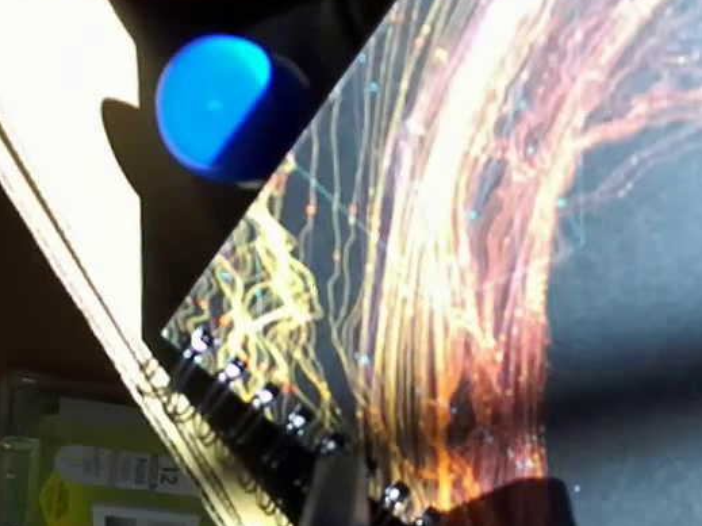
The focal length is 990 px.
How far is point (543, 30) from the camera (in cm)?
19.9
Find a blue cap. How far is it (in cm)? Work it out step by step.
Location: (230, 93)
Edge pixels: (190, 168), (264, 49)
Size in pixels = sqrt((264 - 190)^2 + (168 - 49)^2) = 140 px
Actual size ≈ 3.2 cm
Distance = focal length * actual size / size in pixels = 990 * 3.2 / 140 = 22.6 cm
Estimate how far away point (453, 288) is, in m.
0.209
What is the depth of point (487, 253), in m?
0.208
